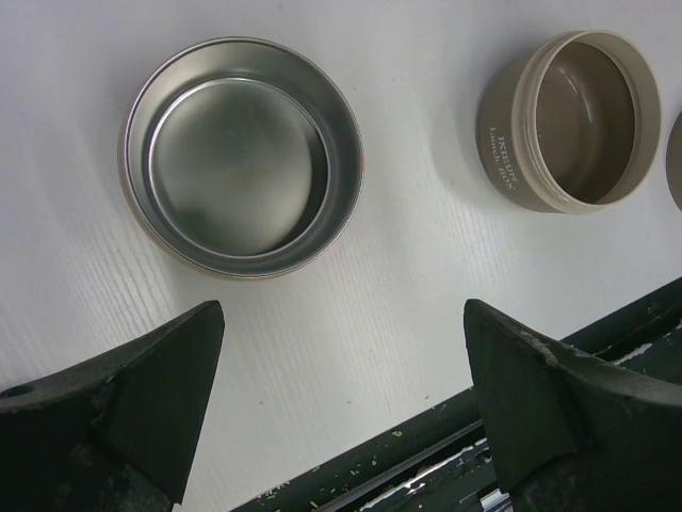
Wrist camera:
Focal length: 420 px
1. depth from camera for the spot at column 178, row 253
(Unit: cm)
19.0 centimeters
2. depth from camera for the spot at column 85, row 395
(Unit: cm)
7.2 centimeters
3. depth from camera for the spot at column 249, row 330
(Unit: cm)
25.2 centimeters
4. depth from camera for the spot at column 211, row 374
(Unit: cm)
13.6 centimeters
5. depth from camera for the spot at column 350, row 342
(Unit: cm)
27.4 centimeters
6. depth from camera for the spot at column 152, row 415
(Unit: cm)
9.5 centimeters
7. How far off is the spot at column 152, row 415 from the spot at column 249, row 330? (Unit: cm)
15.8 centimeters
